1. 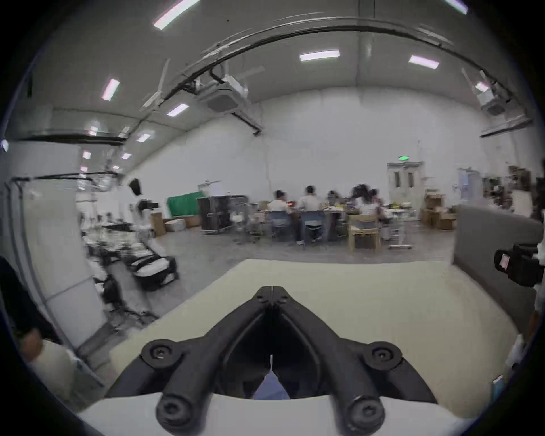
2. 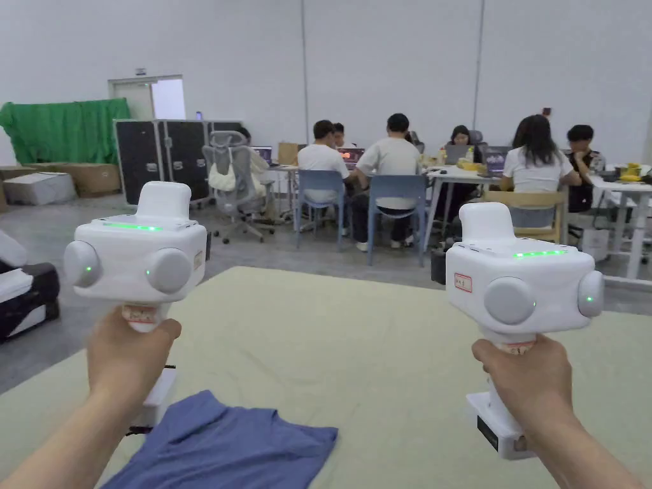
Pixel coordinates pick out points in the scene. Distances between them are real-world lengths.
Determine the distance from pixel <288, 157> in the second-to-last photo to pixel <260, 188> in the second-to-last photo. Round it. 6 ft
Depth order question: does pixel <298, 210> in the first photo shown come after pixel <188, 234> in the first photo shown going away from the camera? nope
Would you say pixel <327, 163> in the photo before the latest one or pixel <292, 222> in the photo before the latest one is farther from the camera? pixel <327, 163> in the photo before the latest one
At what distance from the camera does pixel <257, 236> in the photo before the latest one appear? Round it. 15 ft
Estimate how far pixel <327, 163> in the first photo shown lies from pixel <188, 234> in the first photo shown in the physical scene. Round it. 19 ft
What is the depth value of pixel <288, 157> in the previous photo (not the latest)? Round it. 19 ft
